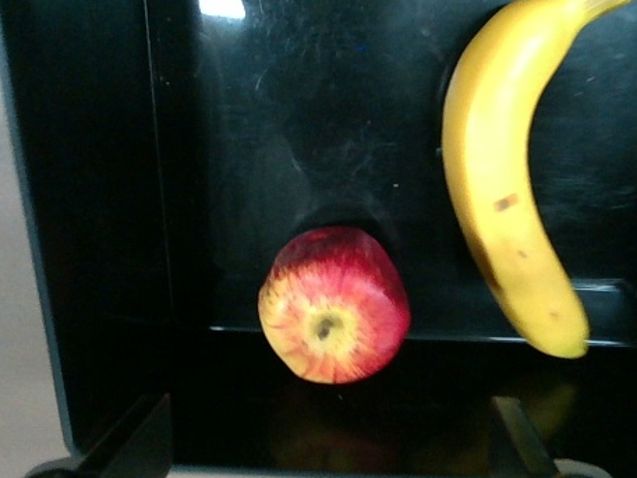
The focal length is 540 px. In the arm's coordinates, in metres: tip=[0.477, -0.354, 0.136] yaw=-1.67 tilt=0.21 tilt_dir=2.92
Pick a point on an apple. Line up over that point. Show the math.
Apple: pixel (332, 324)
Spot straight below the gripper: (345, 311)
Offset right in the picture ≈ -0.005 m
Offset up in the picture ≈ -0.007 m
Picture right, in the arm's axes = (cos(yaw), sin(yaw)) = (cos(-1.67), sin(-1.67)) = (-0.099, -0.995)
Picture up, in the arm's axes = (-sin(yaw), cos(yaw)) = (0.995, -0.099)
Move = offset right × picture right + offset up × picture up = -0.005 × (-0.099, -0.995) + (-0.007) × (0.995, -0.099) = (-0.006, 0.006) m
New position = tip + move = (0.477, -0.354) + (-0.006, 0.006) = (0.471, -0.348) m
Length of the move = √((-0.006)² + 0.006²) = 0.008 m
Lined up already (within 0.02 m)? 0.008 < 0.02, so yes
